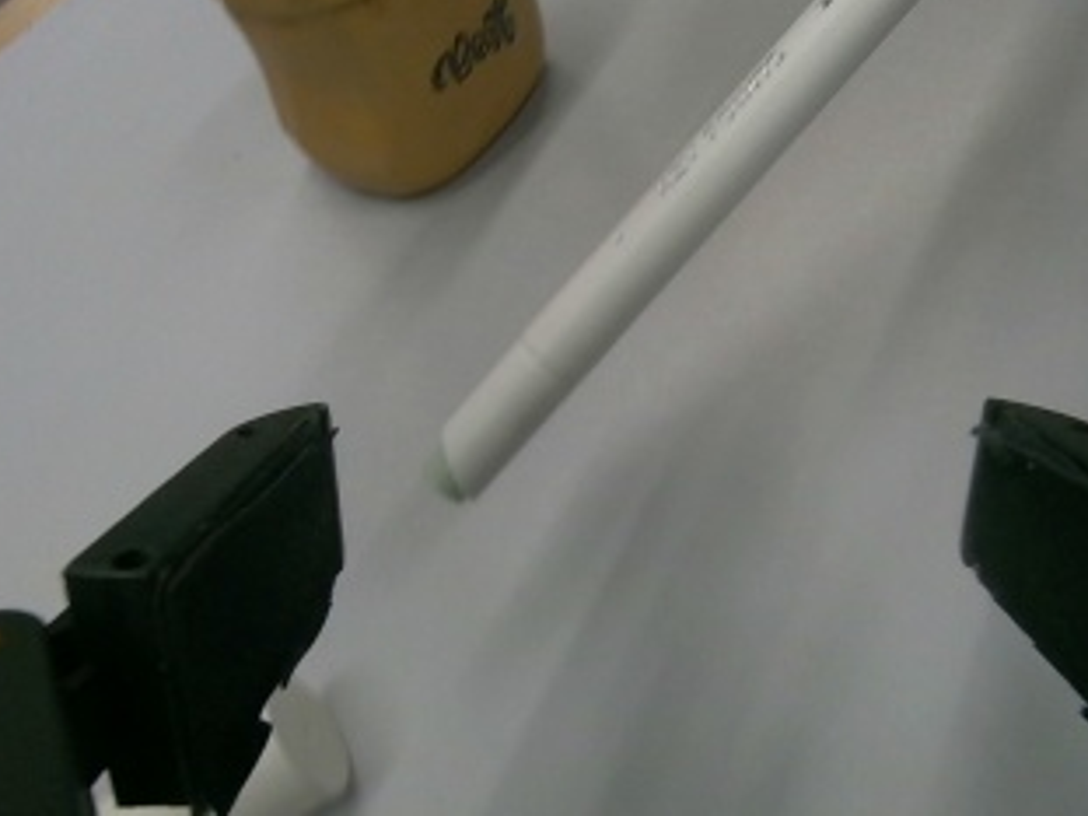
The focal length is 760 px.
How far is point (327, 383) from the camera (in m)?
0.199
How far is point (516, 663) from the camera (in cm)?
15.2
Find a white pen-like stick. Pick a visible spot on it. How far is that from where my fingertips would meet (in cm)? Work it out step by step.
Where the fingertips would meet: pixel (644, 439), depth ≈ 11.2 cm
White pen-like stick: pixel (638, 250), depth ≈ 11.7 cm
Ahead = object depth - fingertip depth = 11.7 - 11.2 = 0.5 cm
Right of the fingertips ≈ 0.0 cm
Down from the fingertips ≈ -2.9 cm
Straight-line distance = √(ahead² + right² + down²) = √(0.5² + 0.0² + (-2.9)²) = 2.9 cm
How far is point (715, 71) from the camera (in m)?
0.224
